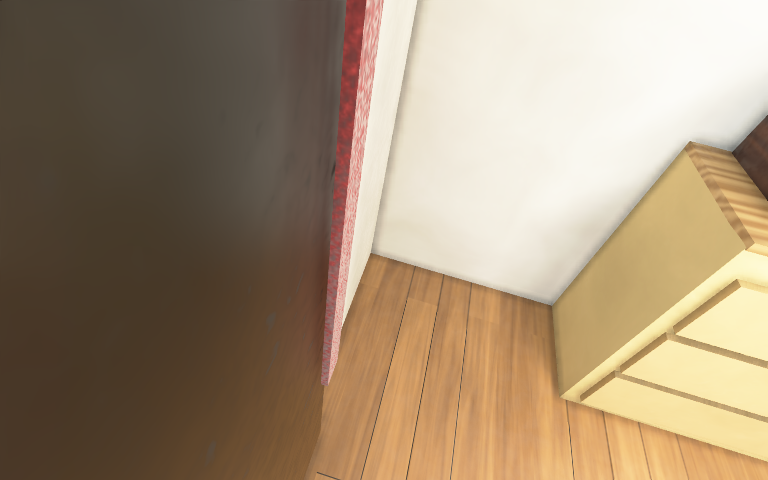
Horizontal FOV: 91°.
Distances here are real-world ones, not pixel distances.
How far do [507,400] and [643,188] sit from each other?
902 mm

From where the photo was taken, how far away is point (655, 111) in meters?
1.118

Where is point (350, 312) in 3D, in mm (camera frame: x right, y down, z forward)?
(-142, 308, 1607)

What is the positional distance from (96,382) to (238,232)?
0.373 feet

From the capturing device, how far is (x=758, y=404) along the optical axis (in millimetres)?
1173

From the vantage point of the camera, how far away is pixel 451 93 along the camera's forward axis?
4.034 ft

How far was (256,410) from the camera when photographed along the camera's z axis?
0.414m

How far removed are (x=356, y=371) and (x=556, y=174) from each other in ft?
3.358

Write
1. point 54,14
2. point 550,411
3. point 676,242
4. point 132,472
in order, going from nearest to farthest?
point 54,14 → point 132,472 → point 676,242 → point 550,411

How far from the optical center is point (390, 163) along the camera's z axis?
147.2 centimetres

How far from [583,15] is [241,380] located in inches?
46.47

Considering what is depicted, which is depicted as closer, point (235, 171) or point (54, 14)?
point (54, 14)

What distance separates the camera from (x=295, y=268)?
406 millimetres

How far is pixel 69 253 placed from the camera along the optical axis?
0.422ft

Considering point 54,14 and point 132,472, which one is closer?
point 54,14

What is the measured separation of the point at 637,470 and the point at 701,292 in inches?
30.68

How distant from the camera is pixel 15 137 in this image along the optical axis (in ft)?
0.335

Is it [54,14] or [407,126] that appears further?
[407,126]

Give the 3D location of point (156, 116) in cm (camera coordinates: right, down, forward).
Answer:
(-9.0, -4.9, 15.0)

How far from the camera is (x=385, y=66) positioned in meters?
0.893

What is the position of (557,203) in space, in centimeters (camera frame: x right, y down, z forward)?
(64.7, -13.6, 141.1)

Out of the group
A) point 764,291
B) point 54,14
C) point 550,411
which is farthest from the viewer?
point 550,411

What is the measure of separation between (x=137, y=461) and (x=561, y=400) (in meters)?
1.596
